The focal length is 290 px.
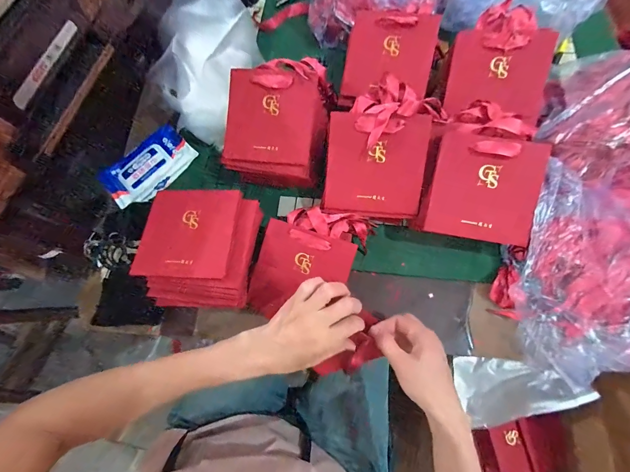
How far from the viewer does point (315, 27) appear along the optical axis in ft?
1.942

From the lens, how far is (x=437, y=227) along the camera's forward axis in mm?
415

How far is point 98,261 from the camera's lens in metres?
0.458

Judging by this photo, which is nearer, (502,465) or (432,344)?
(432,344)

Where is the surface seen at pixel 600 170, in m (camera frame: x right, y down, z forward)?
(0.388, -0.089, 0.396)

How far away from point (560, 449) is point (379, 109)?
846mm

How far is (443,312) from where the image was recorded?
445 millimetres

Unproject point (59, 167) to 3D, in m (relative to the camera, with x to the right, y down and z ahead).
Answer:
(-0.404, -0.109, 0.461)

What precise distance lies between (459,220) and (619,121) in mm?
234

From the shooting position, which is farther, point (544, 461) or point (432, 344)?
point (544, 461)

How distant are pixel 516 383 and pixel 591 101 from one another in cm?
53.1

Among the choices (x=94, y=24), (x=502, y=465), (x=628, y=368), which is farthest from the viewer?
(x=502, y=465)

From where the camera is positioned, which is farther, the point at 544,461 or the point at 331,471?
the point at 544,461

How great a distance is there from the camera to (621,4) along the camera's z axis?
64.4 centimetres

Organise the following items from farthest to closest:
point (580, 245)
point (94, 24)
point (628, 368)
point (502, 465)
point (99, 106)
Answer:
point (502, 465)
point (99, 106)
point (94, 24)
point (580, 245)
point (628, 368)

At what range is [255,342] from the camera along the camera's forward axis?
0.330m

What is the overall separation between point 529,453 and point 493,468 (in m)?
0.082

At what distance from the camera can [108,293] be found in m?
0.468

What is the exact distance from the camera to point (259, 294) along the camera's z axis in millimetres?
445

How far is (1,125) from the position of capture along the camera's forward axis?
348 millimetres

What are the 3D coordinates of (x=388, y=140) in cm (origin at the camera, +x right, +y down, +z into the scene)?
(10.5, -13.5, 41.3)

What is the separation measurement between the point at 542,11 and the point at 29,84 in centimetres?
75.8

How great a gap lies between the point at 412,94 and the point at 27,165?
56.7 centimetres
